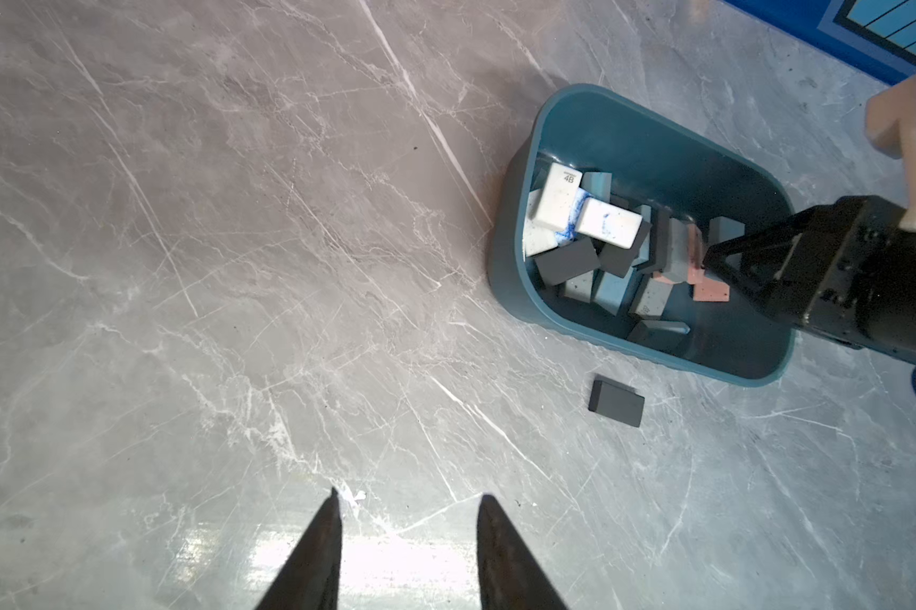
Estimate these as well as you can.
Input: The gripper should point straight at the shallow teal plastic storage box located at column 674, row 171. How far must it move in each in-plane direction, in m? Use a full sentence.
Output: To face the shallow teal plastic storage box located at column 674, row 171 head-on, the hand should translate 0.219 metres to the right and 0.053 metres up.
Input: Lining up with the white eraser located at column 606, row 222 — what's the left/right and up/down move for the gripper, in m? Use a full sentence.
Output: To aim the arm at the white eraser located at column 606, row 222, jog it 0.150 metres to the right and 0.022 metres up.
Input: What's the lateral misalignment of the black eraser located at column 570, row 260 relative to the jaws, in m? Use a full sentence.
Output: The horizontal offset in the image from the tool tip to the black eraser located at column 570, row 260 is 0.125 metres to the right.
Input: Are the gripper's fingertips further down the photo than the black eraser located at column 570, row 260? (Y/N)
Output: Y.
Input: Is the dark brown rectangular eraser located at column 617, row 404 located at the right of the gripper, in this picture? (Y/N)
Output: Y.
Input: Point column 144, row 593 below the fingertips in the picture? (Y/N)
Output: Y.
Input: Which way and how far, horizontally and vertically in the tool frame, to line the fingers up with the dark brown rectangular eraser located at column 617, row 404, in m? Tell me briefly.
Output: You'd move 0.168 metres to the right and 0.107 metres down.
